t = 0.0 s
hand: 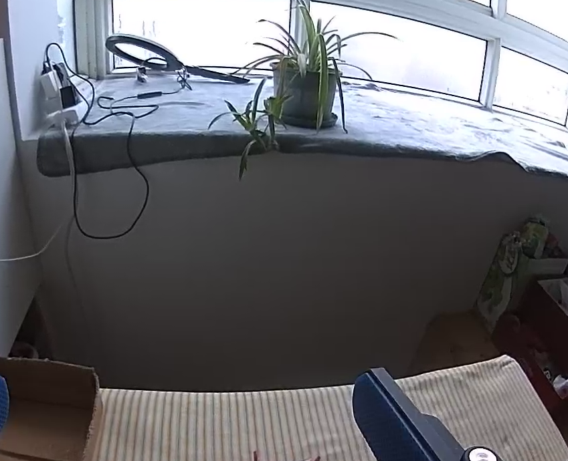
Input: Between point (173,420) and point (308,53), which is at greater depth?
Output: Point (308,53)
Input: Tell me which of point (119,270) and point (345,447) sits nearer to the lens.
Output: Point (345,447)
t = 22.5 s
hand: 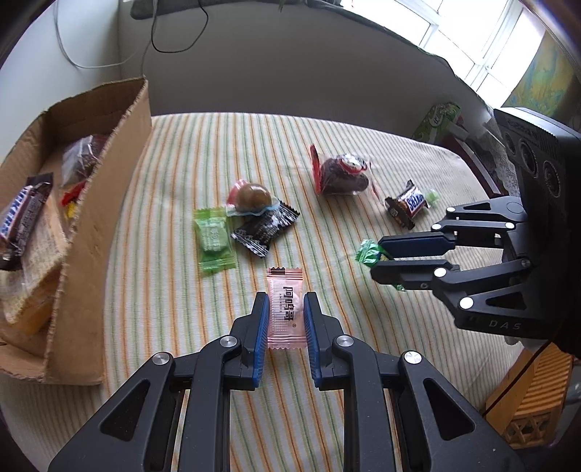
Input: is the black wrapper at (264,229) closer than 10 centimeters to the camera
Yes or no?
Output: No
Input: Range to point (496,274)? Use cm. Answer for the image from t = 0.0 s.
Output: 97.6 centimeters
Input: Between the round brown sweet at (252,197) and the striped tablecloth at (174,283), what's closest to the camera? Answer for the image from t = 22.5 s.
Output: The striped tablecloth
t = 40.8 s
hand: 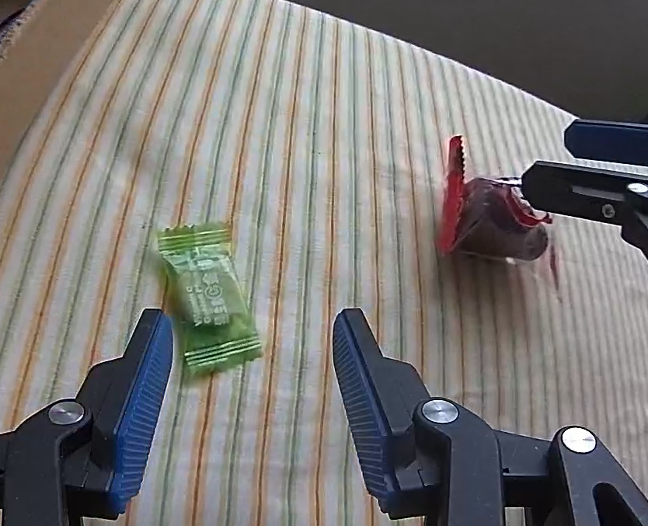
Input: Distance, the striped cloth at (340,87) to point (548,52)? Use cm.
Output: 64.3 centimeters
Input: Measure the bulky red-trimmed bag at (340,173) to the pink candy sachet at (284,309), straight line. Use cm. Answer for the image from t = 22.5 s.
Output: 12.1 centimeters
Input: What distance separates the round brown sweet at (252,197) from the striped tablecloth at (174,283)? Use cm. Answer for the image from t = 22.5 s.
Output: 7.9 centimeters
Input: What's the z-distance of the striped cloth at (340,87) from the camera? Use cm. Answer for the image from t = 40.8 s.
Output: 21.7 centimeters
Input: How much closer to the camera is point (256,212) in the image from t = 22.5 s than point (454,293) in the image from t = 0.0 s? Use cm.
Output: 85.7 centimeters
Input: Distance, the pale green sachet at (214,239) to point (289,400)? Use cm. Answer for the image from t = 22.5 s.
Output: 11.7 centimeters
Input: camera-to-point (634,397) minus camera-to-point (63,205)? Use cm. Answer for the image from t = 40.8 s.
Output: 7.0 centimeters
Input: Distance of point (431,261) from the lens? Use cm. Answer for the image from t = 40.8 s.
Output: 19.3 centimeters
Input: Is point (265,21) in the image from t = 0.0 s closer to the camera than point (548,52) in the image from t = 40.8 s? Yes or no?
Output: No
